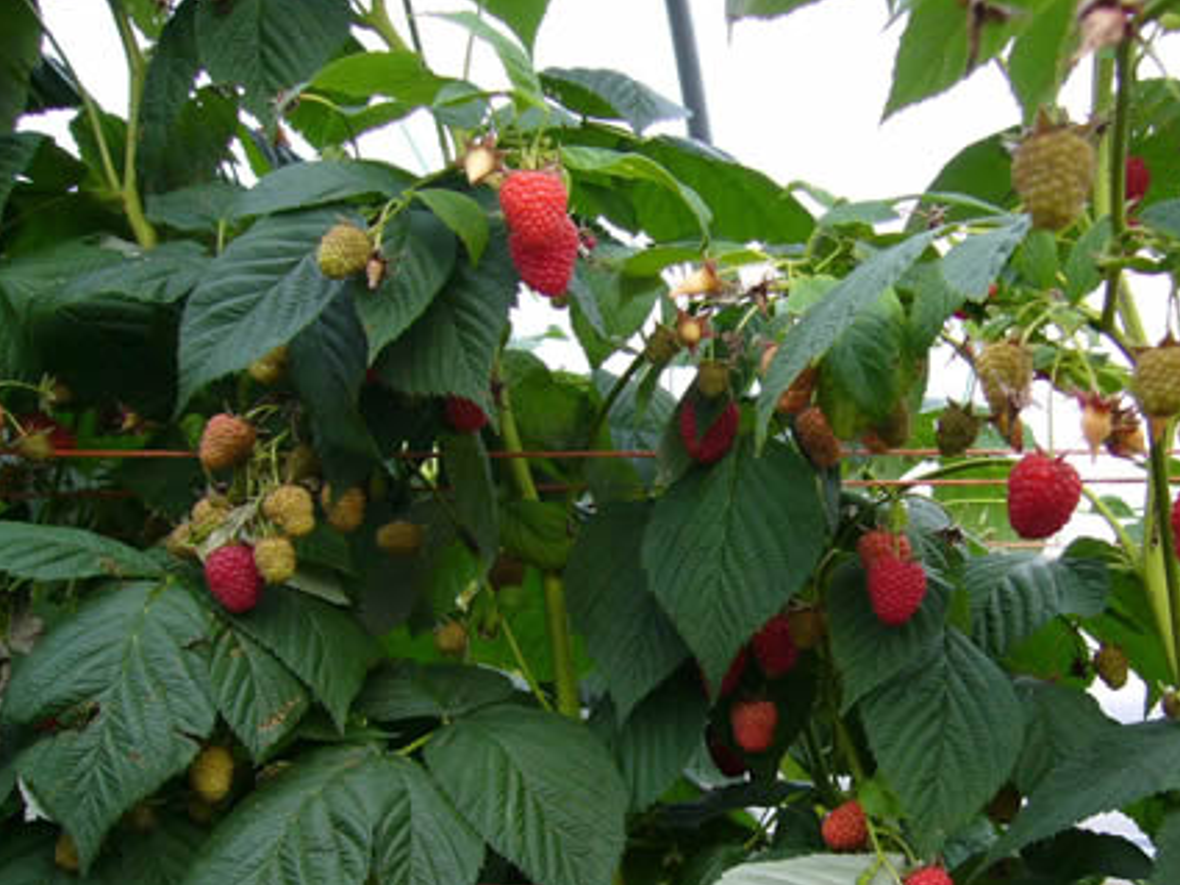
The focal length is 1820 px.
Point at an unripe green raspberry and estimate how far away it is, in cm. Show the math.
Location: (1053, 173)
Edge pixels: (1050, 228), (1056, 126)
Size in pixels = √((1056 - 1050)² + (228 - 126)²) = 102 px
True size ≈ 2.2 cm
Distance = focal length × true size / size in pixels = 1820 × 2.2 / 102 = 39.3 cm
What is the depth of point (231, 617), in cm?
55.6
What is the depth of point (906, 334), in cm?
49.6
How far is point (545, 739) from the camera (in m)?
0.56
